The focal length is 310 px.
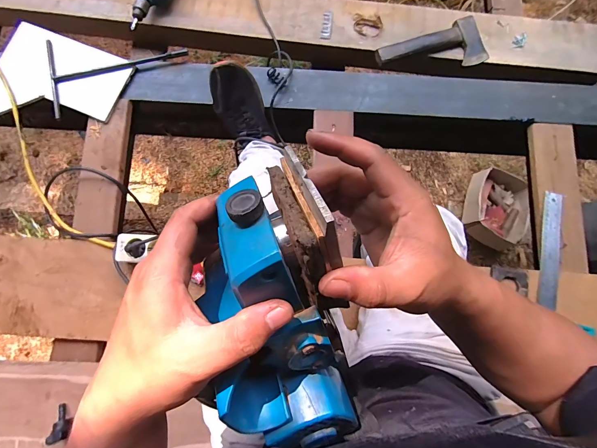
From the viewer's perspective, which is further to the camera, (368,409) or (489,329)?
(368,409)

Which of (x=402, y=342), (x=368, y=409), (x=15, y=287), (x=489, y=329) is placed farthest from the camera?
(x=15, y=287)

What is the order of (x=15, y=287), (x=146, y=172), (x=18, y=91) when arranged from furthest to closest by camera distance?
(x=146, y=172) → (x=18, y=91) → (x=15, y=287)

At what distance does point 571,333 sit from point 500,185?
5.324 feet

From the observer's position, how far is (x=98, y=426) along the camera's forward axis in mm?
170

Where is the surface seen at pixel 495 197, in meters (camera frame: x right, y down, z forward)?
(1.060, -0.146, 1.664)

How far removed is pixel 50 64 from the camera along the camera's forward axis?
2.245ft

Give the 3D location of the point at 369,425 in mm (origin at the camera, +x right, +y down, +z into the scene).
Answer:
(60, 171, 266)

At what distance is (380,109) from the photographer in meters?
0.699

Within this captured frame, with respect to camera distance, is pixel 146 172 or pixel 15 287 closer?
pixel 15 287

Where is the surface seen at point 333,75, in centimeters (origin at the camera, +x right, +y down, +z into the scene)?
(8.1, -34.9, 70.4)

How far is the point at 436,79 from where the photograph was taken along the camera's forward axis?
70.0cm

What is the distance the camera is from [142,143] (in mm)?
1649

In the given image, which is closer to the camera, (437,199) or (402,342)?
(402,342)

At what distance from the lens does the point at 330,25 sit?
0.777m

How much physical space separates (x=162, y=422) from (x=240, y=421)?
78 millimetres

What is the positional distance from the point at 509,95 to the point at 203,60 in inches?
62.57

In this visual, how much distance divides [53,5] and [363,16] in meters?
0.807

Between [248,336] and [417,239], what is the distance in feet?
0.375

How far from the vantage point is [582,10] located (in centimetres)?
179.2

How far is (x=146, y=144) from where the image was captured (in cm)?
165.6

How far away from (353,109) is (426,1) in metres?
1.659

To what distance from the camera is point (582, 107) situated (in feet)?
2.347
